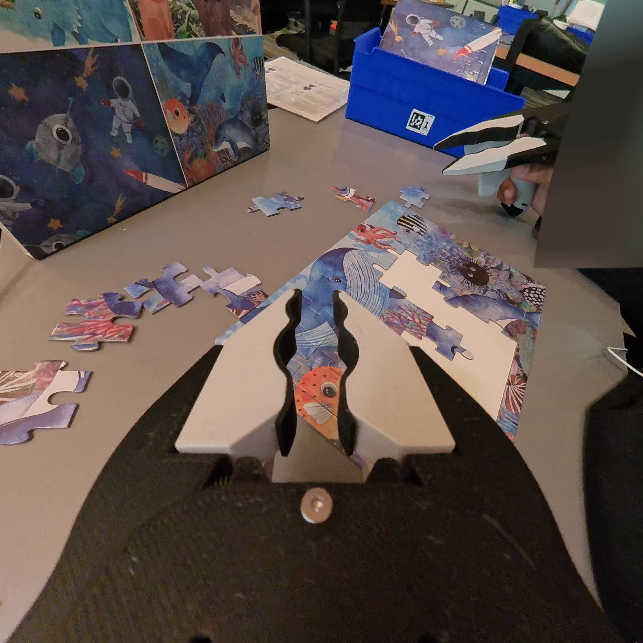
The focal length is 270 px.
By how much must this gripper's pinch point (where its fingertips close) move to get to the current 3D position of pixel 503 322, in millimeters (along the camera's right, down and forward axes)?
(181, 16, 115)

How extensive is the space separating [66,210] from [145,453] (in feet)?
0.796

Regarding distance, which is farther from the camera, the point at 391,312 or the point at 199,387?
the point at 391,312

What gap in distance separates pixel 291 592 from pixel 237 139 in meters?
0.395

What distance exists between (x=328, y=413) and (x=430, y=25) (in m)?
0.764

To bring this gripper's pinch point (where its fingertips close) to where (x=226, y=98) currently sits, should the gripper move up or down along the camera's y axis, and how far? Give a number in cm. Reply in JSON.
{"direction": "up", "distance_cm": 22.5}

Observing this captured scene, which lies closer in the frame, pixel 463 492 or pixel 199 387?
pixel 463 492

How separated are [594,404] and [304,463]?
0.837 feet

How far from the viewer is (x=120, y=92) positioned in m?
0.209

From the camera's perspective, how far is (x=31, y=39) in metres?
0.162

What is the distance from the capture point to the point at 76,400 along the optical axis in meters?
0.159

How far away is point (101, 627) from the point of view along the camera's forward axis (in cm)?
3.7

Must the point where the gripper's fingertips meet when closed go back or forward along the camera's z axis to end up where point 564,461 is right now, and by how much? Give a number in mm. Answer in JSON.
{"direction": "forward", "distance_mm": 45}

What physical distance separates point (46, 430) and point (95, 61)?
24.6 cm

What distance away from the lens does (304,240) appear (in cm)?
28.3

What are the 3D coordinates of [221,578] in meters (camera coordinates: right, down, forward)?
(-0.015, 0.040, 0.042)

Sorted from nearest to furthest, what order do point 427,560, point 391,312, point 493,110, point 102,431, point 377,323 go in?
point 427,560 → point 377,323 → point 102,431 → point 391,312 → point 493,110

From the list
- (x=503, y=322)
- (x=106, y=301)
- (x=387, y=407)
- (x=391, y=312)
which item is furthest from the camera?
(x=503, y=322)

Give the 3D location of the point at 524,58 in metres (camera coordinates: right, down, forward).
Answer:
(0.874, -1.133, 1.162)

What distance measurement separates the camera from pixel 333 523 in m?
0.048

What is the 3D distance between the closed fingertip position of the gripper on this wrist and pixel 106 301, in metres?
0.163

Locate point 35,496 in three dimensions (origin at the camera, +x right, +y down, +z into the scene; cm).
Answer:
(-14.0, 8.6, 13.2)

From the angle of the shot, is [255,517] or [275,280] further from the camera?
[275,280]

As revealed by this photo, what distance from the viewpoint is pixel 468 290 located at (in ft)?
0.937

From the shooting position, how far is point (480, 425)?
0.069m

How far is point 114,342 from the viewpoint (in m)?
0.183

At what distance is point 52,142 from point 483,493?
0.301 meters
